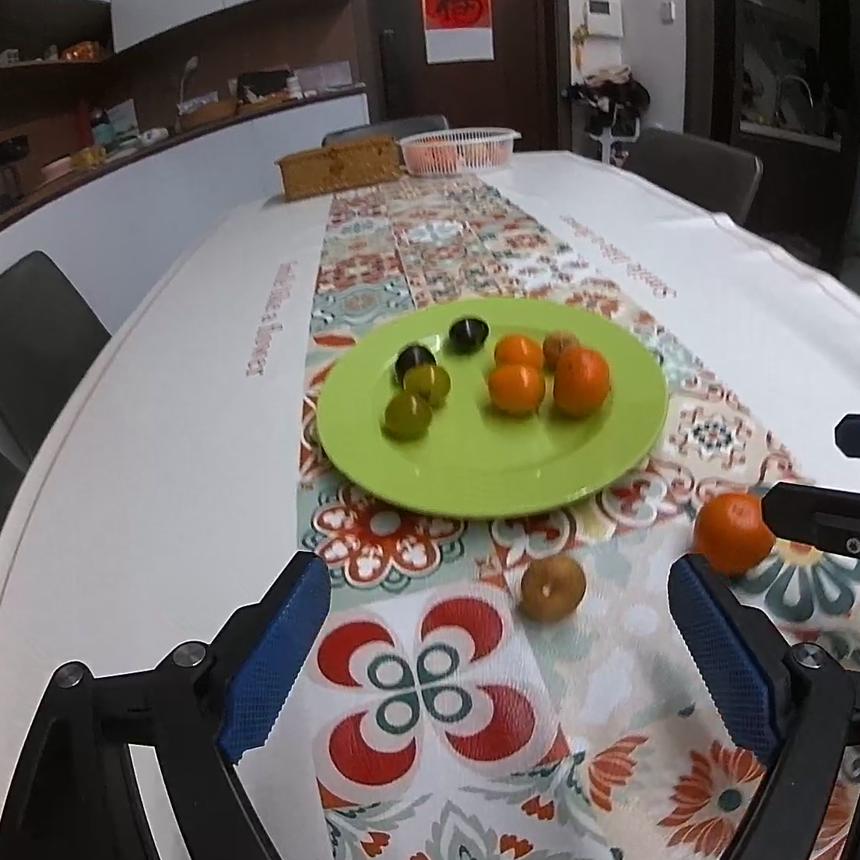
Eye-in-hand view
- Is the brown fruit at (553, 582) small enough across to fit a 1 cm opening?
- No.
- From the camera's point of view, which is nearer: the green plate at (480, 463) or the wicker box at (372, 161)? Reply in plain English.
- Of the two, the green plate at (480, 463) and the wicker box at (372, 161), the one nearest the camera is the green plate.
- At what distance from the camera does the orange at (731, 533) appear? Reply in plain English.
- The distance from the camera to the orange at (731, 533) is 19 cm.
